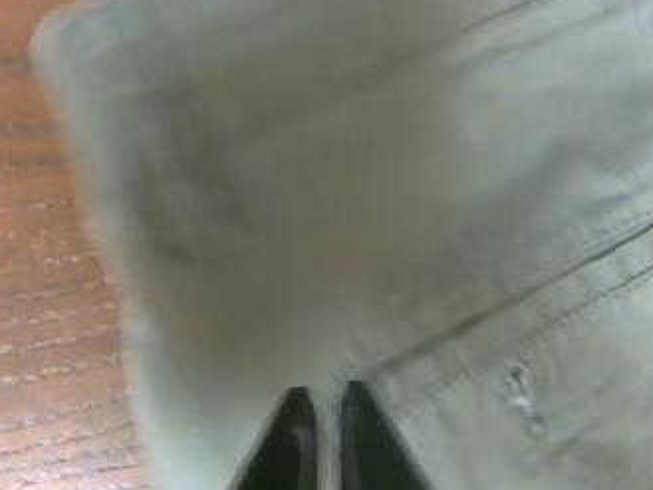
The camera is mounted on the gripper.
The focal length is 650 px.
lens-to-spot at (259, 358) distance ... 20.0 cm
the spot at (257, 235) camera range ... 20.1 cm
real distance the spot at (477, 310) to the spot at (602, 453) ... 6.6 cm
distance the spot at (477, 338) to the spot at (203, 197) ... 10.0 cm
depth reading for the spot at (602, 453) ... 22.4 cm
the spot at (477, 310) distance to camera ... 21.5 cm
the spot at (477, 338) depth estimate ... 21.5 cm
